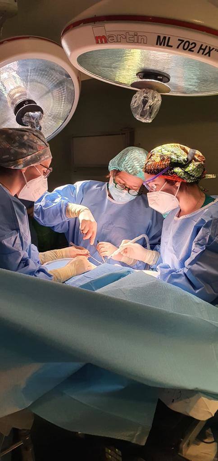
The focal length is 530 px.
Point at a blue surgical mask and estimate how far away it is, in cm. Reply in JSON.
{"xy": [119, 193], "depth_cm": 227.7}
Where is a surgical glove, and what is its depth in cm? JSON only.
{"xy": [63, 254], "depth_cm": 225.2}
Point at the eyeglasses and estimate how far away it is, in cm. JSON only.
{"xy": [126, 188], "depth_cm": 224.7}
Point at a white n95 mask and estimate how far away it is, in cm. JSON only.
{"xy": [163, 200], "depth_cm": 203.7}
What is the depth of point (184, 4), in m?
1.378
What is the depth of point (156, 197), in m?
2.042
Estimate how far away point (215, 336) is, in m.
1.448
